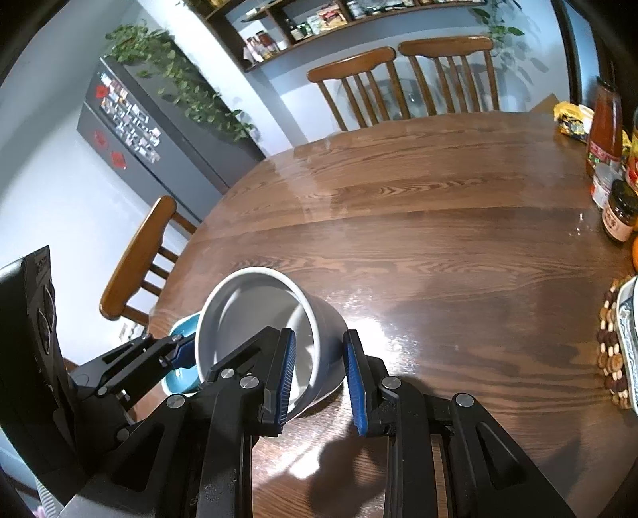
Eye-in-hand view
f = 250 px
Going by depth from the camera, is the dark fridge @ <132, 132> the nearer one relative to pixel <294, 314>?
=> No.
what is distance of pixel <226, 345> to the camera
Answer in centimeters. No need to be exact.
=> Around 14cm.
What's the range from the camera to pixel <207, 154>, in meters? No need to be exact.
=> Close to 1.16m.
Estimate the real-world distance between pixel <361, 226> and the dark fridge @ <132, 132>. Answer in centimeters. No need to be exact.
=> Straight line: 143cm.
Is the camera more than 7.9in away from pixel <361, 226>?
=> Yes.
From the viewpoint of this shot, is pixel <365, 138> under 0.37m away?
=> No.
